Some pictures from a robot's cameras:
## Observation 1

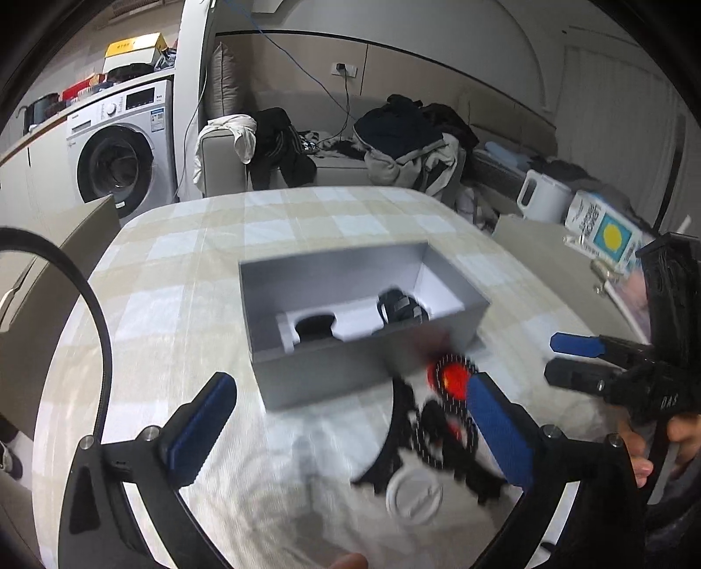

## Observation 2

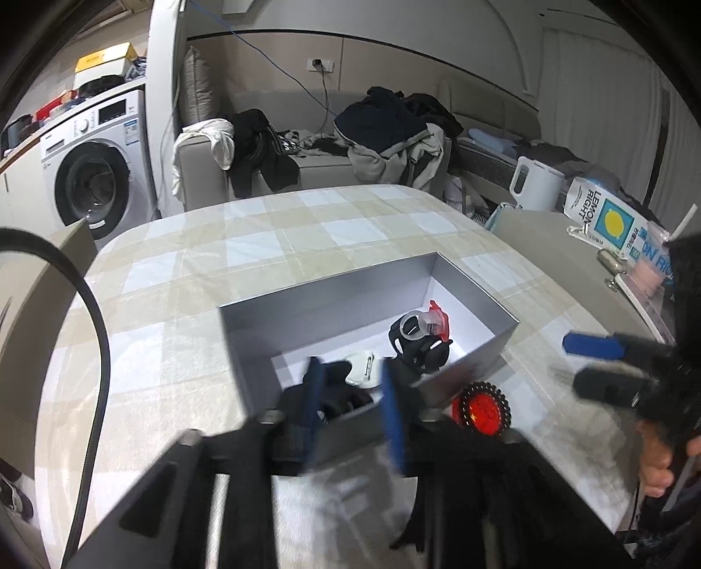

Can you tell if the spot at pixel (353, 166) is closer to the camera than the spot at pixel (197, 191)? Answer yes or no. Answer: No.
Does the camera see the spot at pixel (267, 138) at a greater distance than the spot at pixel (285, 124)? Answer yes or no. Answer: No.
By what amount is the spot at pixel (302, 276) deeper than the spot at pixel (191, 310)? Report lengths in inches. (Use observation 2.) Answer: About 2.1 in.
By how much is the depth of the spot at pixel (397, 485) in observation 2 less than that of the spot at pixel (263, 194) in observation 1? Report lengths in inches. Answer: 14.1 in.
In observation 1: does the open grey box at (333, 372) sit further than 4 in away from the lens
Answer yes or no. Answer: Yes.
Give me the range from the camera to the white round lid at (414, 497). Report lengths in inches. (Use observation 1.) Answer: About 5.2 in.
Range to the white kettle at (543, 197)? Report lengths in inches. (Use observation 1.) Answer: About 28.4 in.
